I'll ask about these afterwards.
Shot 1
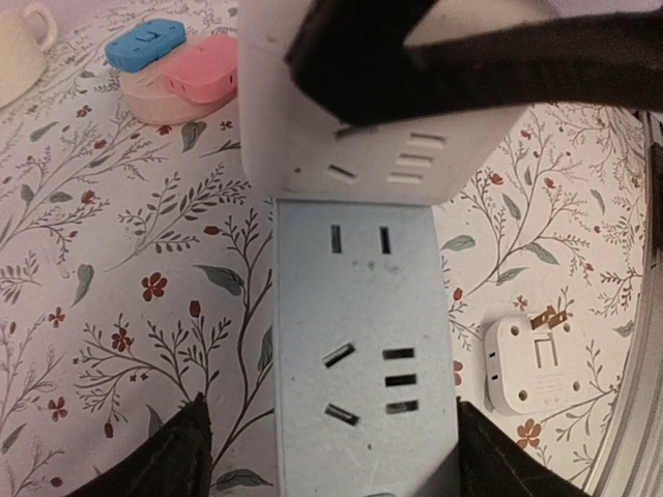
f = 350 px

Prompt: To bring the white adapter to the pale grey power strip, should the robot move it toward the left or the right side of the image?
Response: Left.

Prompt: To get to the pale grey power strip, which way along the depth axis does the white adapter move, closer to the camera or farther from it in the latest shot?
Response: Closer.

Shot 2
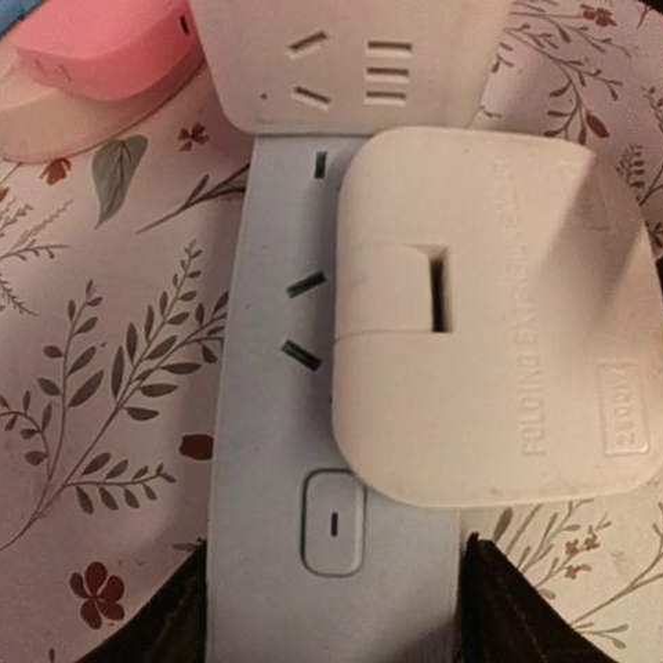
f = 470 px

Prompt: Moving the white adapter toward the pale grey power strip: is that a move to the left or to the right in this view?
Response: Left.

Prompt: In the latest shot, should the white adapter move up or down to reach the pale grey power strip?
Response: Down.

